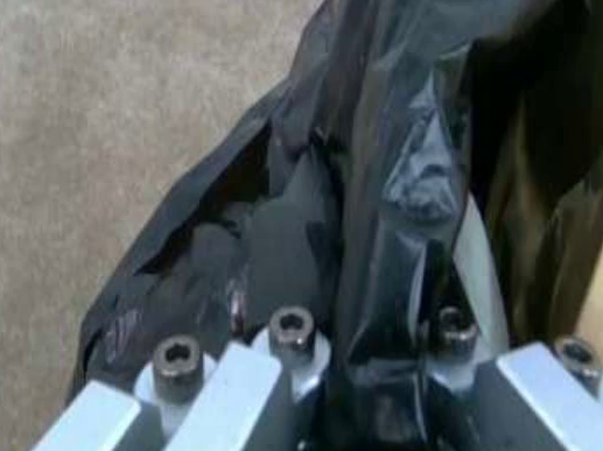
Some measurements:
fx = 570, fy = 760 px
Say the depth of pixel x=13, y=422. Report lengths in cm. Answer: 49.9 cm
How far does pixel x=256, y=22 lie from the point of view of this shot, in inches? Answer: 32.4 in
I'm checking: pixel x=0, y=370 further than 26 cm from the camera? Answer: yes
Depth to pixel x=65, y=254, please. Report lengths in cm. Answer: 57.9 cm
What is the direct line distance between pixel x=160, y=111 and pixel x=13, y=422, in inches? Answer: 12.5 in
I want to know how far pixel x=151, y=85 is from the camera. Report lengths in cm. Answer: 70.7 cm
